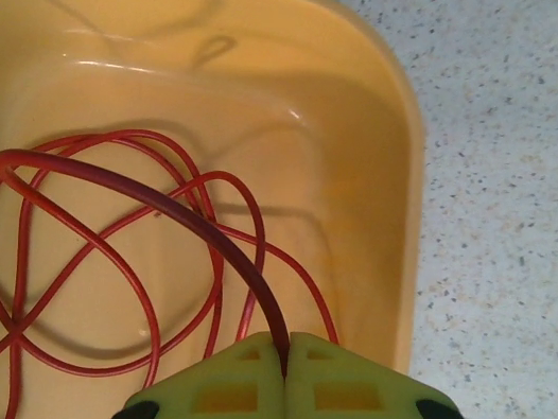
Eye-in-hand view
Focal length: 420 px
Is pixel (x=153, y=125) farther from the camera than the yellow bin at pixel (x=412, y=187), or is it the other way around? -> pixel (x=153, y=125)
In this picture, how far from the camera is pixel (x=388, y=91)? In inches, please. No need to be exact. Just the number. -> 5
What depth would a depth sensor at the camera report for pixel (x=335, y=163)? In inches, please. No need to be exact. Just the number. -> 7
